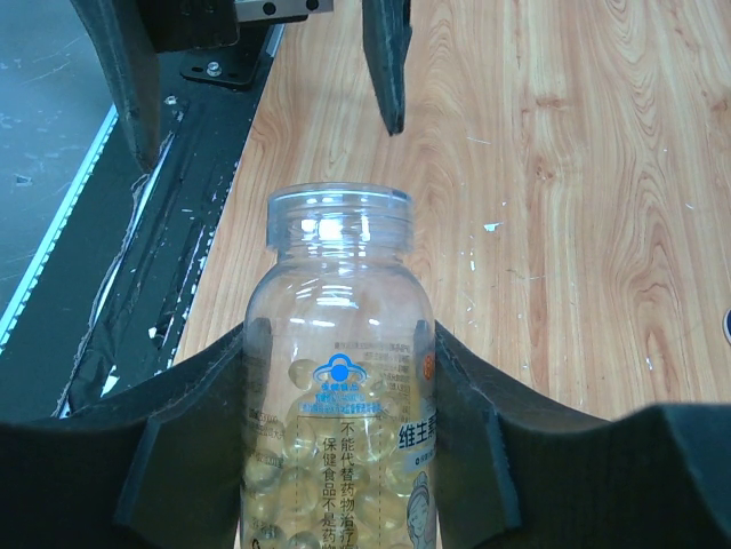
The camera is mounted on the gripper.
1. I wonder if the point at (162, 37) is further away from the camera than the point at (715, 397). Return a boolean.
False
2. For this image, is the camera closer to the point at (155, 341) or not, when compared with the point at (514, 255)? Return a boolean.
True
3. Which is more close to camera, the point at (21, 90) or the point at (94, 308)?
The point at (94, 308) is nearer.
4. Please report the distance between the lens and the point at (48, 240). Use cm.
34.4 centimeters from the camera.
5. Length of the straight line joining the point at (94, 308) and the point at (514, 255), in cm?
Best guess: 32.8 centimeters.
